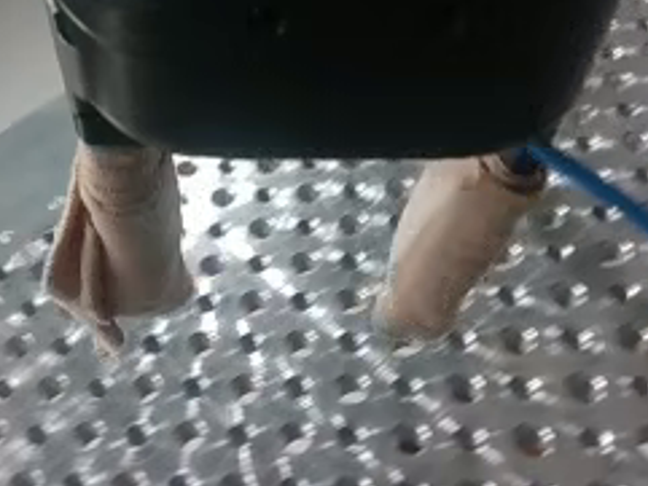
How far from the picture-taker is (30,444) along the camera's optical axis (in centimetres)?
21.6

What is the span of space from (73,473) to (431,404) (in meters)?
0.094

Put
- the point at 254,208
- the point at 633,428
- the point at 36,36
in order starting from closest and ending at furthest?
1. the point at 633,428
2. the point at 254,208
3. the point at 36,36

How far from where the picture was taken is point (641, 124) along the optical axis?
264mm

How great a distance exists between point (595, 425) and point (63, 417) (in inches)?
5.40

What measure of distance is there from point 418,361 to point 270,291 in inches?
1.90

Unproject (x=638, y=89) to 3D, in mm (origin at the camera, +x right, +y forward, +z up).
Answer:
(100, 274, 49)

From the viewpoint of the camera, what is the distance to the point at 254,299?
238mm

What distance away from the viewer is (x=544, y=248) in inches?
9.35

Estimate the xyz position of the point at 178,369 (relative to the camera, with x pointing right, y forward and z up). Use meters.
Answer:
(-0.041, 0.226, -0.035)

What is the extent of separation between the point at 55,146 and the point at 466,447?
181 mm

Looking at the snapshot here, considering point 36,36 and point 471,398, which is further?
point 36,36

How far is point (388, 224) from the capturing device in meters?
0.250

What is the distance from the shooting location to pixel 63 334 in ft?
0.781

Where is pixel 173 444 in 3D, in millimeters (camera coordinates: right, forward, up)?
(-39, 212, -53)

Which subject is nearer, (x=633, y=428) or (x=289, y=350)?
(x=633, y=428)

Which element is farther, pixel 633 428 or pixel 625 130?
pixel 625 130

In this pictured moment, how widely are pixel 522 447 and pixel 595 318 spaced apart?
4.3 centimetres

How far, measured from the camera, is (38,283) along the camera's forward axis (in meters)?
0.251

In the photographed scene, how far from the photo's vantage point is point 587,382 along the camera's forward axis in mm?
210

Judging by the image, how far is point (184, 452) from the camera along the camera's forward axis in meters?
0.210

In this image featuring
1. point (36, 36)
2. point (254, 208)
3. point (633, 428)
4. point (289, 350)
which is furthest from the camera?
point (36, 36)

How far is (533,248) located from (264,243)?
78 mm
